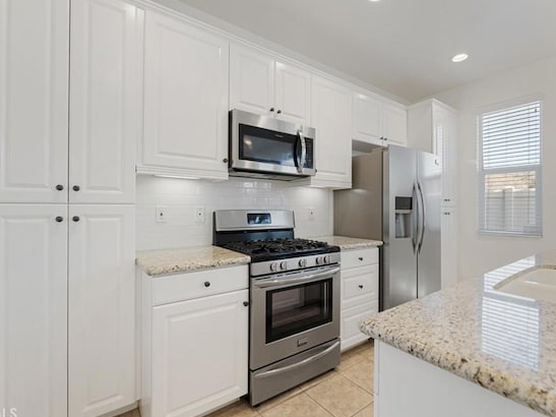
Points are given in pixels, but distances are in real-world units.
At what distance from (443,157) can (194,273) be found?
119 inches

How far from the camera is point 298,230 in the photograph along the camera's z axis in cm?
280

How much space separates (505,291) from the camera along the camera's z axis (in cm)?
102

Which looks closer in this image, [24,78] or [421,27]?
[24,78]

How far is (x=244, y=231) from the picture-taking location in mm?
2384

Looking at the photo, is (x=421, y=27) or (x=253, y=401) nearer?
(x=253, y=401)

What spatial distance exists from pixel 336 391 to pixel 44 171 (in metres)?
2.16

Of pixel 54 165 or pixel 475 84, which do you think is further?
pixel 475 84

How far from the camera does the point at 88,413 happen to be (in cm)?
156

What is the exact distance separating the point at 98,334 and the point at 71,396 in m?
0.32

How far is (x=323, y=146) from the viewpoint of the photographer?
8.43 ft

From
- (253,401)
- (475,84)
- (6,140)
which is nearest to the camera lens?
(6,140)

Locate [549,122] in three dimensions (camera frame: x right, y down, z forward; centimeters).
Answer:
(271, -86, 275)

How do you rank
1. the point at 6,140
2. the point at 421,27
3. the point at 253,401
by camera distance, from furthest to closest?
the point at 421,27
the point at 253,401
the point at 6,140

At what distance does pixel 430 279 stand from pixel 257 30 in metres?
2.91

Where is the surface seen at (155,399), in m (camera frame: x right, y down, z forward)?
(-0.63, 0.98, 1.49)

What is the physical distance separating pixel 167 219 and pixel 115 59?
3.39ft

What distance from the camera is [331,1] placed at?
2.05m

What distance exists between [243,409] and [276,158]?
5.55ft

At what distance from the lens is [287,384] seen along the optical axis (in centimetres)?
187

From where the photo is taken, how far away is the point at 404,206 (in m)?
2.66

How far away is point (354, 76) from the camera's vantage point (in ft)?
10.6

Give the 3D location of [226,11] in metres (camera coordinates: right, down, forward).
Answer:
(-0.40, -1.55, 2.23)
